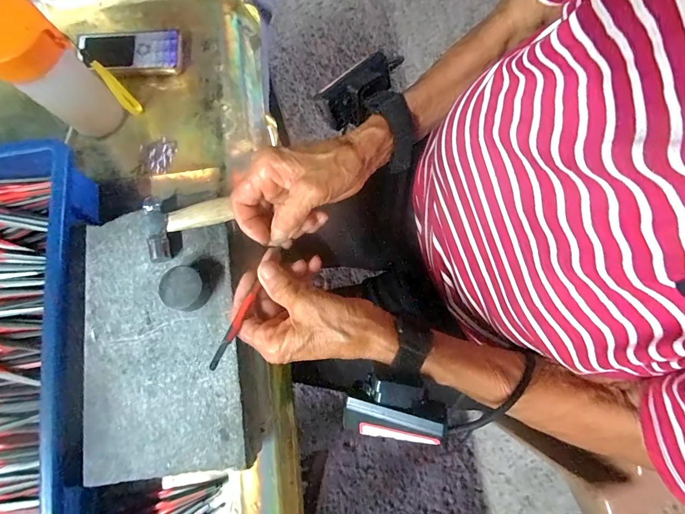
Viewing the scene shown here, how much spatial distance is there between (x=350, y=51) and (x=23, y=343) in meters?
1.100

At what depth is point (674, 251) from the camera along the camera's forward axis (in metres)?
0.161

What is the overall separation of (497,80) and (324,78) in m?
0.948

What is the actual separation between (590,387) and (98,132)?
0.543m

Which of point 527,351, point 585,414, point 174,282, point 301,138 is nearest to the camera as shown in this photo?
point 585,414

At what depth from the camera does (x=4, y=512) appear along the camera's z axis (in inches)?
11.85

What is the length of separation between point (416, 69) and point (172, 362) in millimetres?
1053

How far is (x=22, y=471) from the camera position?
11.94 inches

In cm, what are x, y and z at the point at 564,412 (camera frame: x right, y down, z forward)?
(14.9, 10.4, 24.1)

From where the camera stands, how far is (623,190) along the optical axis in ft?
0.588

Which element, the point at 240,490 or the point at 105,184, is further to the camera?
the point at 105,184

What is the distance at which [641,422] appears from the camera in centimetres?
22.5

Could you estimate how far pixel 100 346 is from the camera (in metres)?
0.315

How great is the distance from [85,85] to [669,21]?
0.476 metres

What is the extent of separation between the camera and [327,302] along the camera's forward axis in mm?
250

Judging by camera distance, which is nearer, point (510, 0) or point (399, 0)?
point (510, 0)

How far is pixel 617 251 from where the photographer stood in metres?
0.185

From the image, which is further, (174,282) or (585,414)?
(174,282)

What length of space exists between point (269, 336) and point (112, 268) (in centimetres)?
18.6

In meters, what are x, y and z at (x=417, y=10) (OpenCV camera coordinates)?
(0.234, -0.768, 1.115)

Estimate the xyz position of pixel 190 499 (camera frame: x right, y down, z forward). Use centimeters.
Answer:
(-13.9, 22.2, 32.7)

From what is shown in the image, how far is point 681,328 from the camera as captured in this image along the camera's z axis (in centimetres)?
18.1

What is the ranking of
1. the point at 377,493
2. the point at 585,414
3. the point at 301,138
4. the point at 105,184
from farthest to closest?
the point at 301,138 > the point at 377,493 > the point at 105,184 > the point at 585,414
